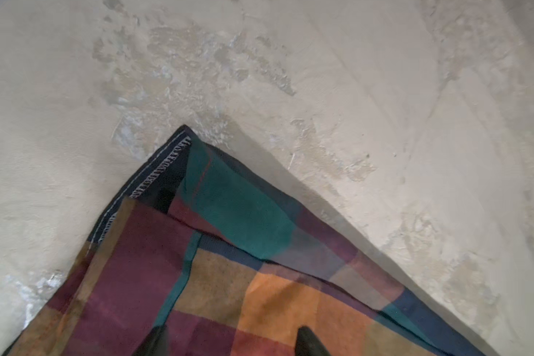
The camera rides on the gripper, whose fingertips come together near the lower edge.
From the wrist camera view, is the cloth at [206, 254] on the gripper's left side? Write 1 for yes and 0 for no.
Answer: 1
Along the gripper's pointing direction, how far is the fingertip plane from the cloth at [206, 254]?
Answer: 61 millimeters
